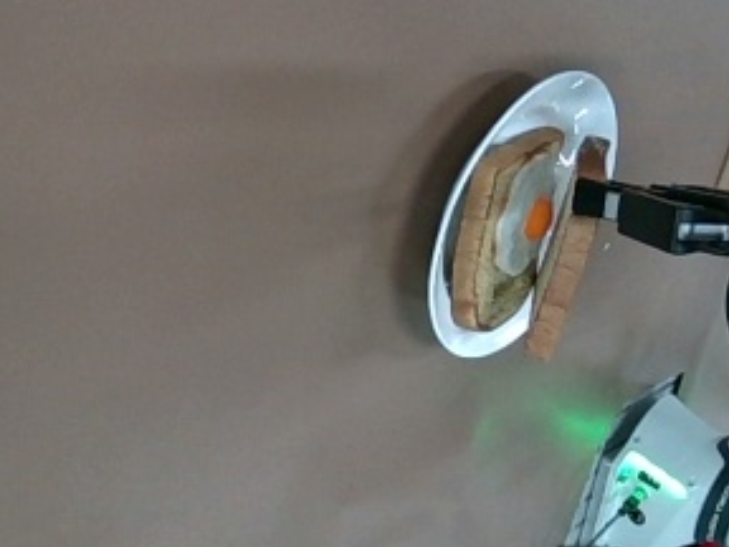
### What's the 3D distance the point at x=127, y=262 to the fried egg at x=532, y=229? (in cm) Just the number.
32

### Farther one, the held slice at x=560, y=282 or the point at x=127, y=262?
held slice at x=560, y=282

### whats closer to the camera the point at x=507, y=538 or the fried egg at x=532, y=229
fried egg at x=532, y=229

### What's the distance between the held slice at x=560, y=282 and the point at x=370, y=436? (in cm) Just the number.
19

### Give the depth of the point at x=363, y=241 relative to the camera. (in cm) Just the number.
63

### What distance is the plate at x=585, y=100 from the camera at? (in cm) Just the number.
71

